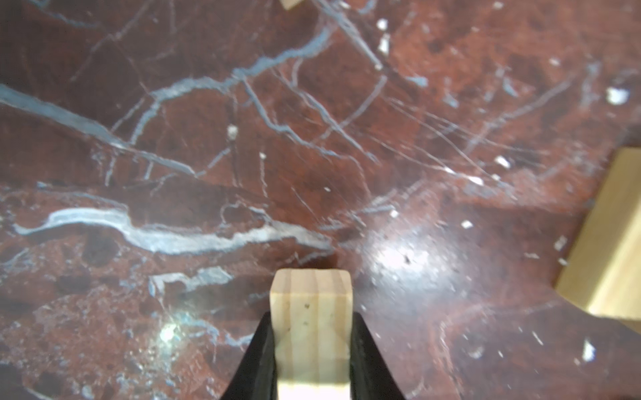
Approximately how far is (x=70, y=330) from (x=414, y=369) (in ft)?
0.545

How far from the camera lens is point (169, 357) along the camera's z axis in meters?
0.109

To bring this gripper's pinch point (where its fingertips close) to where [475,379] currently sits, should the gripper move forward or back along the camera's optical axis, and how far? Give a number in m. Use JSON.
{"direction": "forward", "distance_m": 0.022}

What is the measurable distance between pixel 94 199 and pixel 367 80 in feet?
0.368

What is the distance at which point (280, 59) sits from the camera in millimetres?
76

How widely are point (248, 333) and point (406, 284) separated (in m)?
0.076

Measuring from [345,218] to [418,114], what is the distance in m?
0.045

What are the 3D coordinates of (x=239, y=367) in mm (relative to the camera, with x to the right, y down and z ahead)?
(-24, 47, 67)

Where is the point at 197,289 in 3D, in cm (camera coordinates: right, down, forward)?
(-5.4, 3.7, 9.9)

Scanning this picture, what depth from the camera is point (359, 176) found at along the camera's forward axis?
0.087 meters

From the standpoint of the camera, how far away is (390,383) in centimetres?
6.1

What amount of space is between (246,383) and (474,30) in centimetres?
12.3

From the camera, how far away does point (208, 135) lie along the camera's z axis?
0.082m

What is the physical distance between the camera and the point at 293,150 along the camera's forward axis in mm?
84

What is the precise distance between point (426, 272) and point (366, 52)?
85 mm

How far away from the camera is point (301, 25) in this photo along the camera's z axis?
7.3cm

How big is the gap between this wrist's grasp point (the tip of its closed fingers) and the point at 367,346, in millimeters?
27

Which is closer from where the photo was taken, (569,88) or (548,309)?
(569,88)

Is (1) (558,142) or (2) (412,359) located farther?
(2) (412,359)

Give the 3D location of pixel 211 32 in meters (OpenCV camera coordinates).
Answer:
(-0.035, -0.051, 0.073)

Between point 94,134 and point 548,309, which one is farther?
point 548,309

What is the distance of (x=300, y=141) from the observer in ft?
0.273

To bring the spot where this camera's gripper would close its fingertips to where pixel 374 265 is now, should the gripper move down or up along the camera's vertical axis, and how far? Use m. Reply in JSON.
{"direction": "up", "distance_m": 0.024}

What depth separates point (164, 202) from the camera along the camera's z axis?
89mm

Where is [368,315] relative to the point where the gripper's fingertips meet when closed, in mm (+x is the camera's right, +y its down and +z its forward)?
(24, -1, 10)
